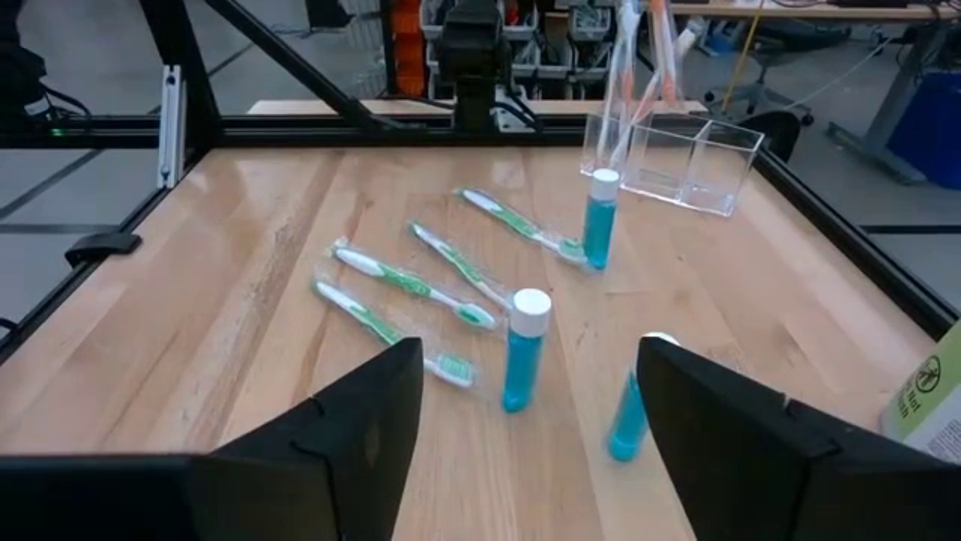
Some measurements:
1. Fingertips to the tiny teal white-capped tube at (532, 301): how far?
17.5 cm
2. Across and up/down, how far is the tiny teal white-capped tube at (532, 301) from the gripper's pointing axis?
right 1.7 cm, down 6.0 cm
